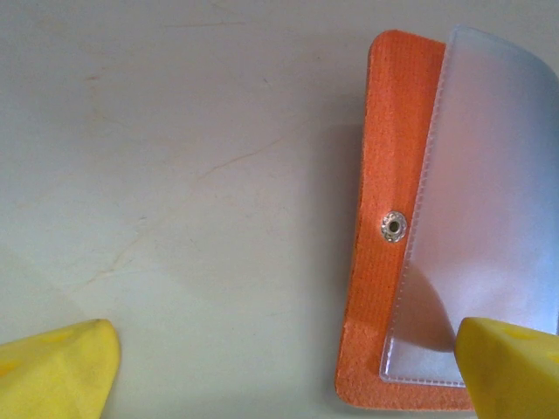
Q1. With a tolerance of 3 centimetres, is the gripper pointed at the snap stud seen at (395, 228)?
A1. no

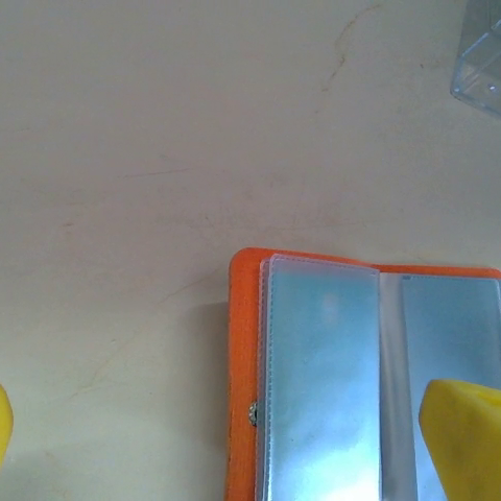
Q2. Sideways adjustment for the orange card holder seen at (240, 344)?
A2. 0.8 centimetres to the right

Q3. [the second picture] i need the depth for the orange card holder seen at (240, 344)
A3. 12.5 centimetres

